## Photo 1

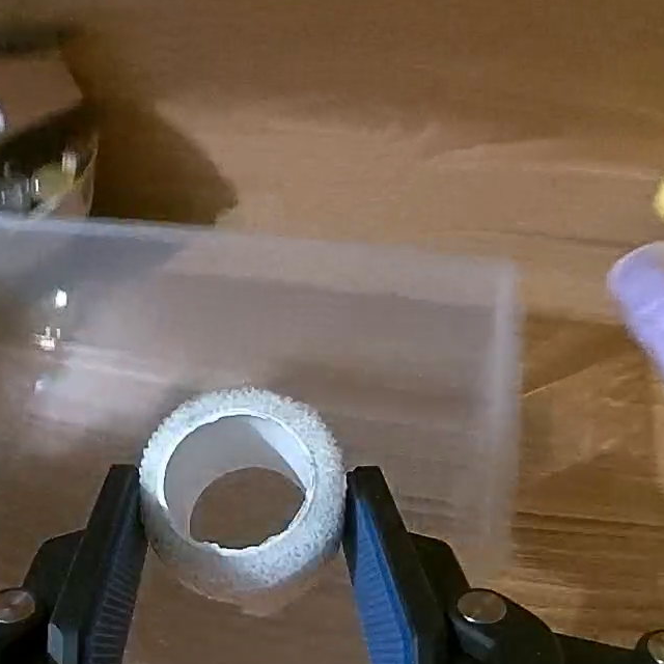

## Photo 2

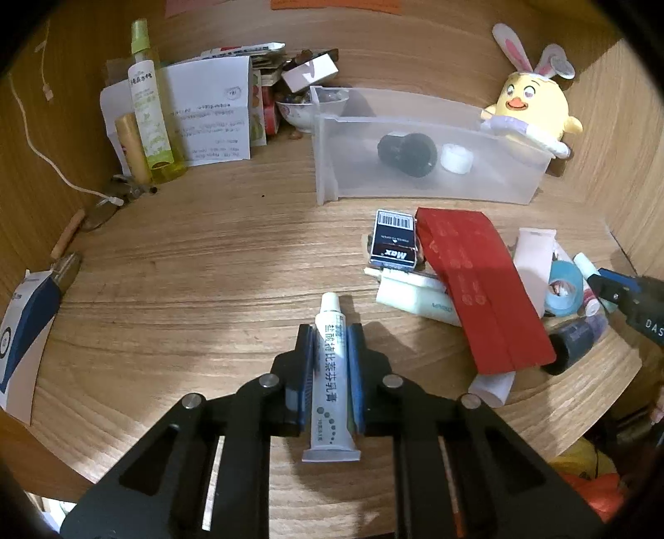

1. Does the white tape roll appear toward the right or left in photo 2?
right
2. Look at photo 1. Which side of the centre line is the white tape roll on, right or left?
left
